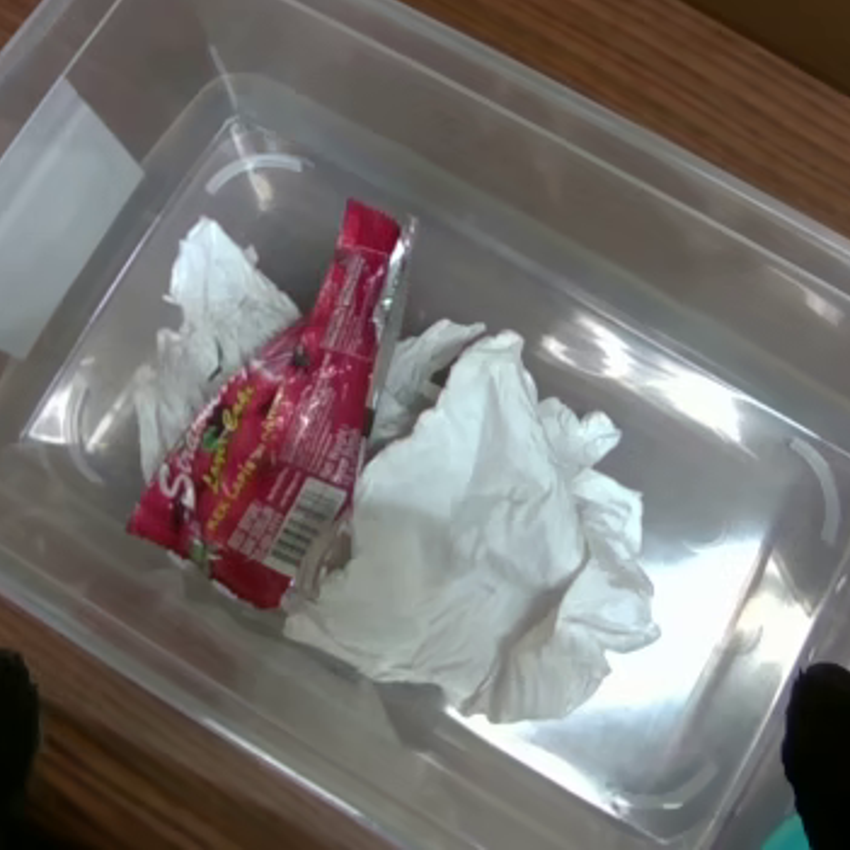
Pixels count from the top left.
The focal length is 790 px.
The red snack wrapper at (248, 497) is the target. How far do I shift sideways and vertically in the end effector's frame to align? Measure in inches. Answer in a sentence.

The alignment correction needed for the red snack wrapper at (248, 497) in the gripper's own frame is 2.2 inches to the left and 2.7 inches down.

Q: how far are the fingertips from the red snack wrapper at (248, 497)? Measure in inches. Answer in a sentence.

Distance from the claw tips to the red snack wrapper is estimated at 7.0 inches.

